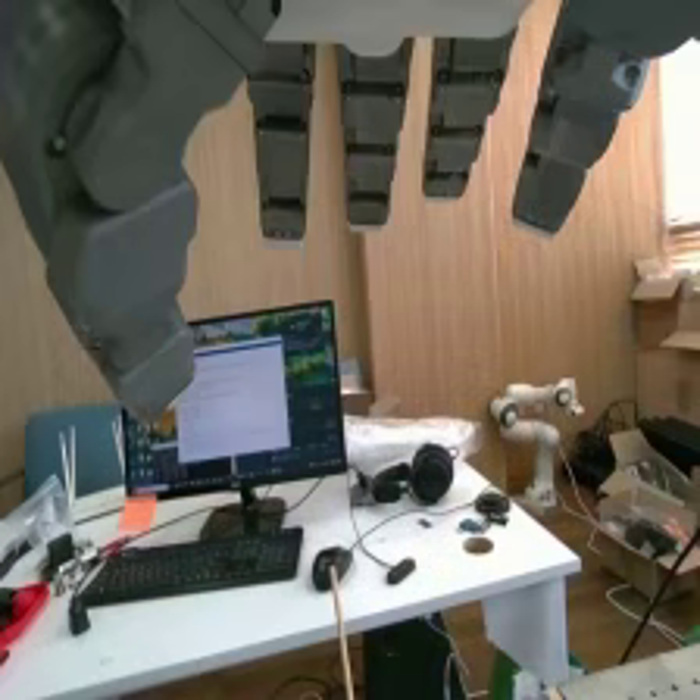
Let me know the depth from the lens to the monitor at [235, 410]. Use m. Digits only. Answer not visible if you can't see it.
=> 1.06
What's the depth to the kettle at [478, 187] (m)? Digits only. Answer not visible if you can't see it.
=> not visible
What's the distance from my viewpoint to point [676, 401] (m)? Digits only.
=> 2.93
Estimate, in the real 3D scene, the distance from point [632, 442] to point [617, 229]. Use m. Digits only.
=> 1.28
